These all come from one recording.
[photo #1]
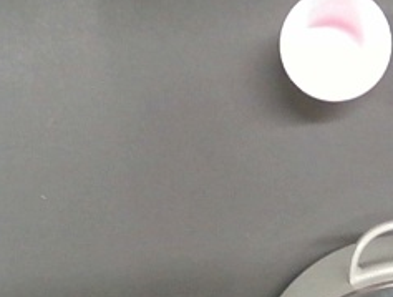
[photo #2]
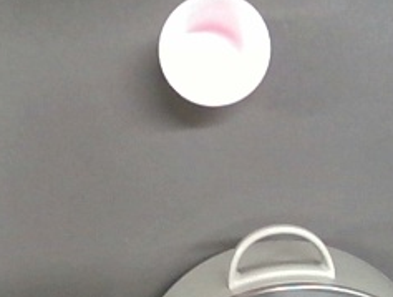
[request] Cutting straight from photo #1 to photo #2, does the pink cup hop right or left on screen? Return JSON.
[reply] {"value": "left"}
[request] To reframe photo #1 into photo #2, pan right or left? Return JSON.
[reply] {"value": "right"}
